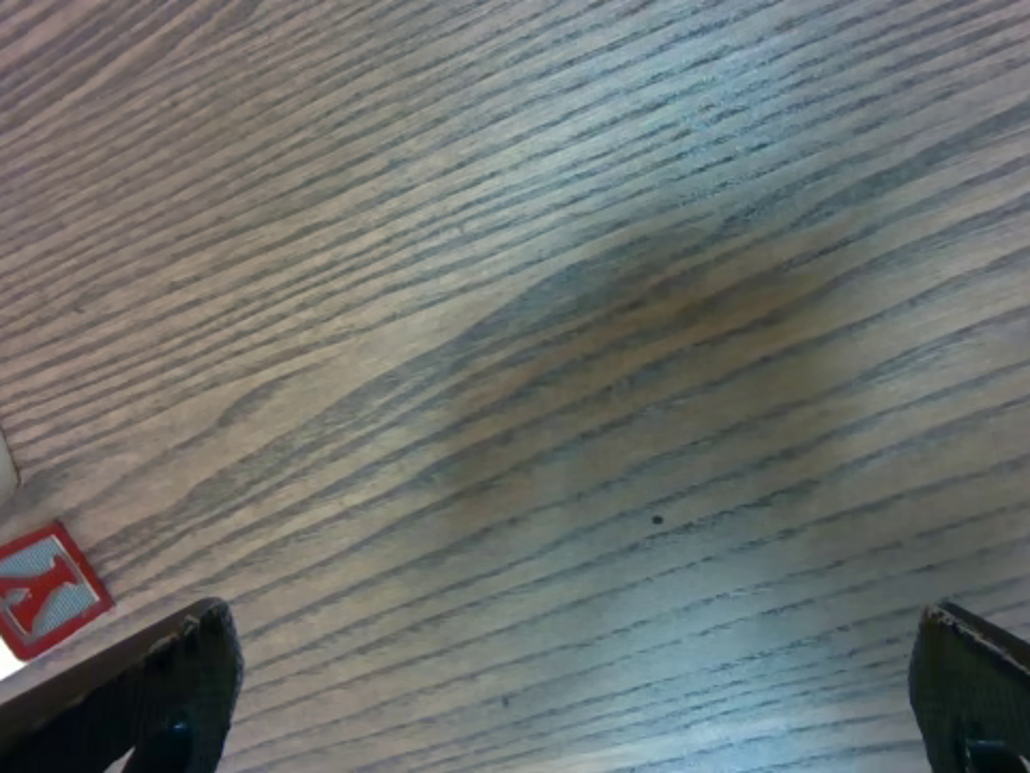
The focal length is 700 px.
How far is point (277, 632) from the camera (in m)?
0.191
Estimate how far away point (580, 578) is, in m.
0.173
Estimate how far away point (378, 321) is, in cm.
16.8
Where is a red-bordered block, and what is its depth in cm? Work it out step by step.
Position in the image: (31, 580)
Edge pixels: (6, 544), (67, 634)
Apparent size = √((67 − 6)² + (634 − 544)²) = 109 px
True size ≈ 2.9 cm
Distance from the camera = focal length × true size / apparent size = 700 × 2.9 / 109 = 18.6 cm
